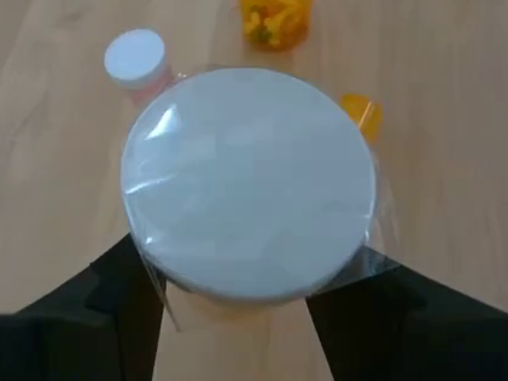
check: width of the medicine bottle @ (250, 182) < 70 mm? Yes.
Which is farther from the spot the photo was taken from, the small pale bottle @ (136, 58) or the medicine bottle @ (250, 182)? small pale bottle
